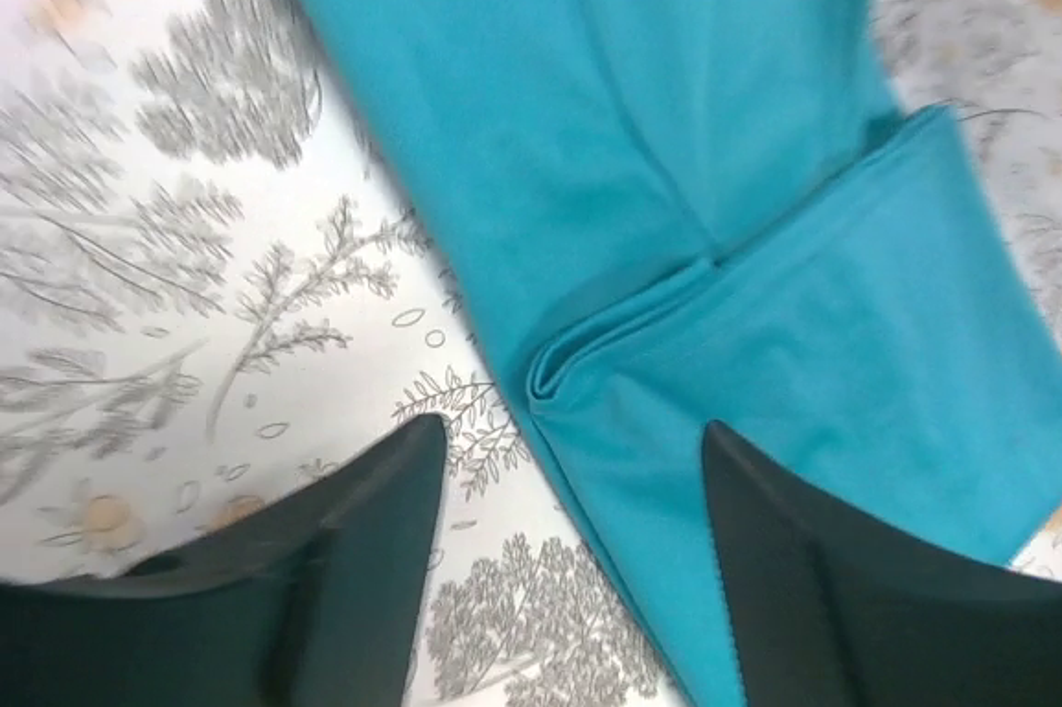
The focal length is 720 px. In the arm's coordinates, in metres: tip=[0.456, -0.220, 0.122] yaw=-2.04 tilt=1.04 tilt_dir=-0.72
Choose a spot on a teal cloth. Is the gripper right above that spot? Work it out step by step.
Teal cloth: pixel (628, 102)
Going straight down, the gripper lands at: (450, 431)
Offset right in the image ≈ 0.057 m
Offset up in the image ≈ 0.118 m
Image right, in the arm's axes = (cos(yaw), sin(yaw)) = (cos(-2.04), sin(-2.04)) = (-0.452, -0.892)
Image up, in the arm's axes = (-sin(yaw), cos(yaw)) = (0.892, -0.452)
Move = offset right · image right + offset up · image up = 0.057 · (-0.452, -0.892) + 0.118 · (0.892, -0.452) = (0.079, -0.104) m
New position = tip + move = (0.456, -0.220) + (0.079, -0.104) = (0.535, -0.324) m
Distance to move = √(0.079² + (-0.104)²) = 0.131 m
Lined up (within 0.02 m)? 0.131 ≥ 0.02, so no
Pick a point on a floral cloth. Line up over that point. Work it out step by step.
Floral cloth: pixel (230, 308)
Going straight down, the gripper lands at: (450, 431)
Offset right in the image ≈ -0.070 m
Offset up in the image ≈ 0.039 m
Image right, in the arm's axes = (cos(yaw), sin(yaw)) = (cos(-2.04), sin(-2.04)) = (-0.452, -0.892)
Image up, in the arm's axes = (-sin(yaw), cos(yaw)) = (0.892, -0.452)
Move = offset right · image right + offset up · image up = -0.070 · (-0.452, -0.892) + 0.039 · (0.892, -0.452) = (0.066, 0.045) m
New position = tip + move = (0.456, -0.220) + (0.066, 0.045) = (0.522, -0.175) m
Distance to move = √(0.066² + 0.045²) = 0.080 m
Lined up before moving (within 0.02 m)? 0.080 ≥ 0.02, so no
